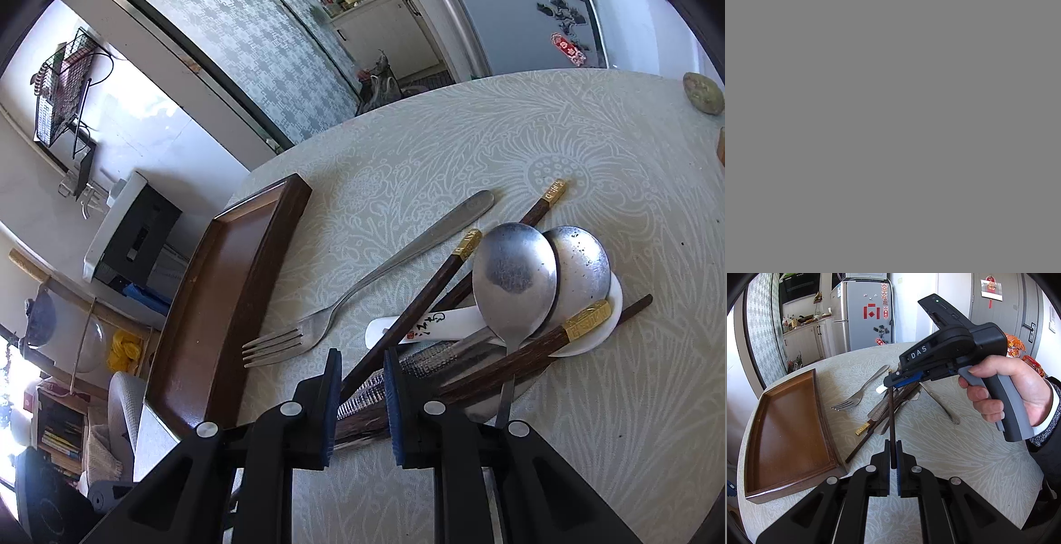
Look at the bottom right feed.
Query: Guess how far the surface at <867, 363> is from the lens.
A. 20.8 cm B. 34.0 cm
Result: B.
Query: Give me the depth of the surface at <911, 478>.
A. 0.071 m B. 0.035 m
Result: A.
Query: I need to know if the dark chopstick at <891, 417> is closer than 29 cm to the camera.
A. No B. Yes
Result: B.
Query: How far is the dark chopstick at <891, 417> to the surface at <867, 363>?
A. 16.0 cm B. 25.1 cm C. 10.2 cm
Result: B.
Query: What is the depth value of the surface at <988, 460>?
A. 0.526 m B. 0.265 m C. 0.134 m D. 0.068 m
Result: C.
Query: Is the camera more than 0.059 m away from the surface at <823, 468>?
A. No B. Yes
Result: B.
